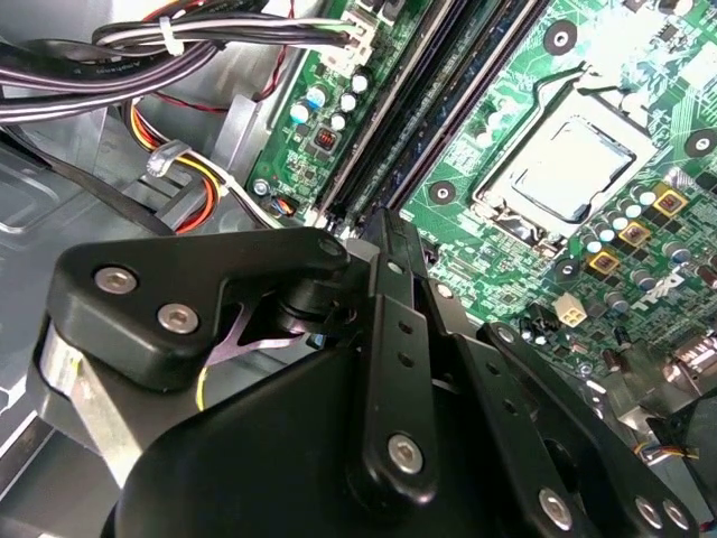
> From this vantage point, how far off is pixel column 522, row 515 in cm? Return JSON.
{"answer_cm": 6.3}
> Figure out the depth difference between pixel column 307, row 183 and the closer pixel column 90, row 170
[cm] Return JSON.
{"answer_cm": 4.0}
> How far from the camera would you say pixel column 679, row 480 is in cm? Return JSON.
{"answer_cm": 20.6}
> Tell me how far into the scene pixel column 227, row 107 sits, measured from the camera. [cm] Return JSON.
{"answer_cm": 20.7}
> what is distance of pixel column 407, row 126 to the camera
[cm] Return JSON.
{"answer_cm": 18.2}
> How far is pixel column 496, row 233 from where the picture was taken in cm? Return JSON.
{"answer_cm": 21.3}
